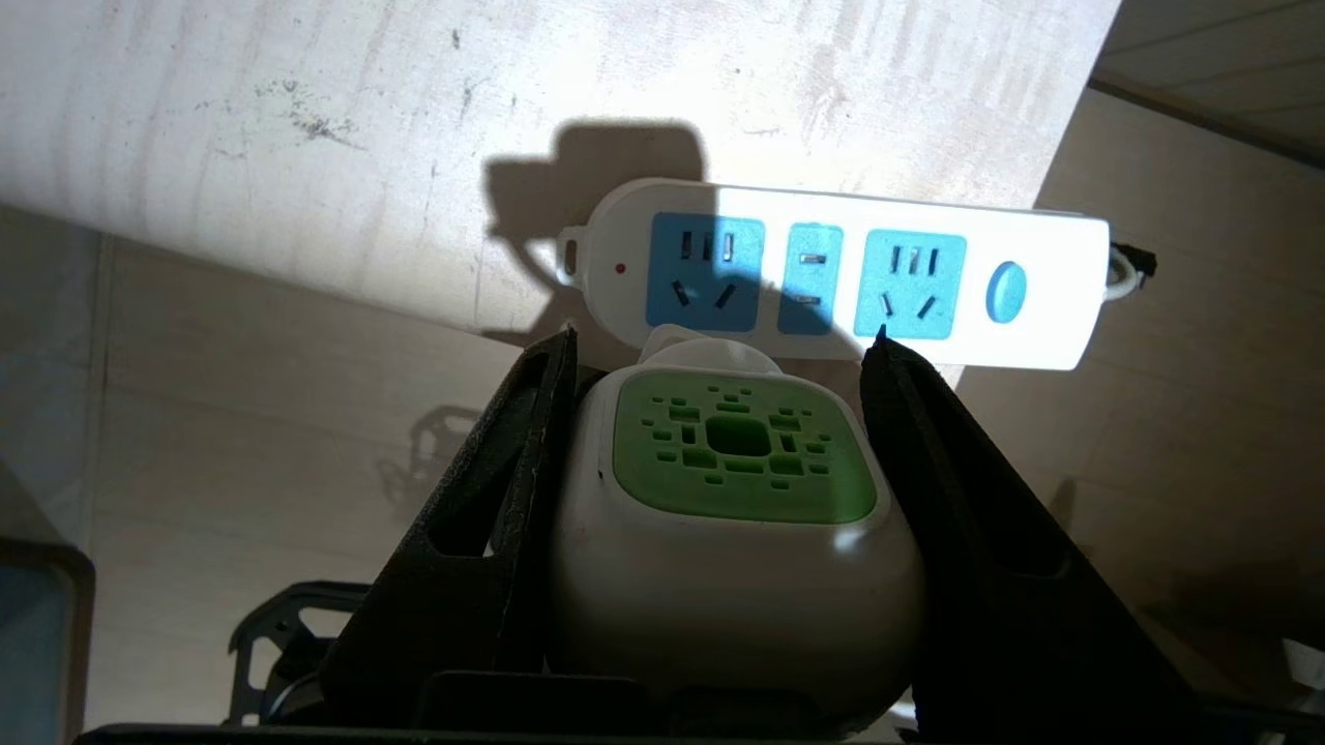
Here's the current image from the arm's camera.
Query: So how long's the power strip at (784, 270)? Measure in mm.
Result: Approximately 186 millimetres.
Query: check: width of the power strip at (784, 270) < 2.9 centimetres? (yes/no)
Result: No.
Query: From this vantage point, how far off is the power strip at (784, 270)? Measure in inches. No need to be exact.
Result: Approximately 9 inches.
